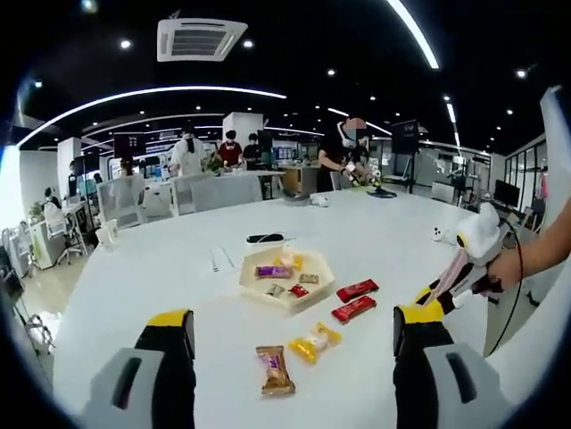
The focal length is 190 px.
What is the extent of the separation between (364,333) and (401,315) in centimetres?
22.8

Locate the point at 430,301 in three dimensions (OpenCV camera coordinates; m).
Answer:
(0.214, 0.122, 0.210)

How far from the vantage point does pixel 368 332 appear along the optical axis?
0.266 metres

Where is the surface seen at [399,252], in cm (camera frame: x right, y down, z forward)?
(35.1, 9.9, 53.1)

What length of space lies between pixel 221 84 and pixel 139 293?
13.858ft

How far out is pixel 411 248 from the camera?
554mm

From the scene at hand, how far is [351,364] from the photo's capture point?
0.685 feet

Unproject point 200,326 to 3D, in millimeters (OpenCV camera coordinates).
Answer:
(-161, 186, 271)

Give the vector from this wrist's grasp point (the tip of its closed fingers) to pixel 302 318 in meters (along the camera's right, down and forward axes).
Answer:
(0.023, 0.124, 0.184)

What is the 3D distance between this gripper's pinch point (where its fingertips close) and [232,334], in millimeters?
218

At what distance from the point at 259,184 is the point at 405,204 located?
104.9cm

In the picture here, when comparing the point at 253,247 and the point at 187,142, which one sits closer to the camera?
the point at 253,247

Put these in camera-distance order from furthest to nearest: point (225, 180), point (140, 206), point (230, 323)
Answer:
point (140, 206) → point (225, 180) → point (230, 323)

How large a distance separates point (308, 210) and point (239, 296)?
68.3 centimetres

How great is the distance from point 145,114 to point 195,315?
5.771 metres

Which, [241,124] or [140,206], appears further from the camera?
[241,124]

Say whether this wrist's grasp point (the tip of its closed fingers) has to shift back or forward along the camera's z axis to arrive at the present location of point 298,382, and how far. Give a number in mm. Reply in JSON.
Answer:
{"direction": "forward", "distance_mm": 63}

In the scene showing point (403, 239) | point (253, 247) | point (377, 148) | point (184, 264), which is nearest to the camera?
point (184, 264)

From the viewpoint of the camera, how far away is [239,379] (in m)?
0.185

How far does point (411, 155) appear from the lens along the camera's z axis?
5.344 ft

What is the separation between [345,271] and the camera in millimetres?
453

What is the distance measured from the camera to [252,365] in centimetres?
21.0

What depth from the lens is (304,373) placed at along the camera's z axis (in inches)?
7.93

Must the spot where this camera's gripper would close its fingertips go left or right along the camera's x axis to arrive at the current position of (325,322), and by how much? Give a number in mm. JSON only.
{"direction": "right", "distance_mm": 64}

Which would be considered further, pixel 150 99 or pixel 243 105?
pixel 243 105

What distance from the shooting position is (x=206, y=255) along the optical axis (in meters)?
0.516

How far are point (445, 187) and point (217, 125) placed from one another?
7.320 metres
